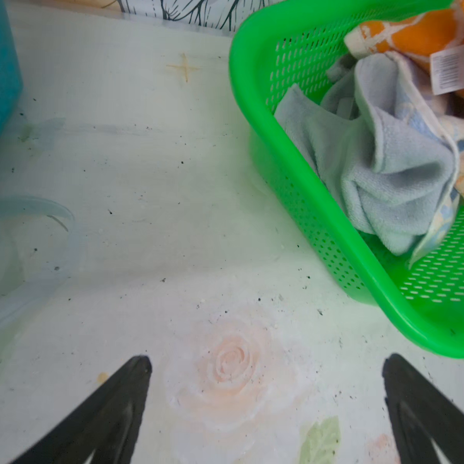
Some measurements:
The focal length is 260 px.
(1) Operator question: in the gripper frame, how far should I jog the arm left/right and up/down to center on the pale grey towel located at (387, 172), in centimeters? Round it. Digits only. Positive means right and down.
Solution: (9, -4)
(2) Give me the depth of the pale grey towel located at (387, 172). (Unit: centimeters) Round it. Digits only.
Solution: 18
